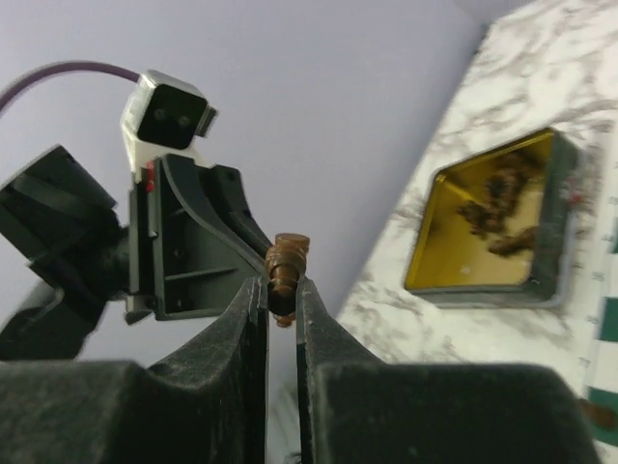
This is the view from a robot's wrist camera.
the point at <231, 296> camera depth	0.225 m.
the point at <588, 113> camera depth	0.447 m.
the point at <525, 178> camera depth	0.476 m.
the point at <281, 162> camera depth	0.697 m.
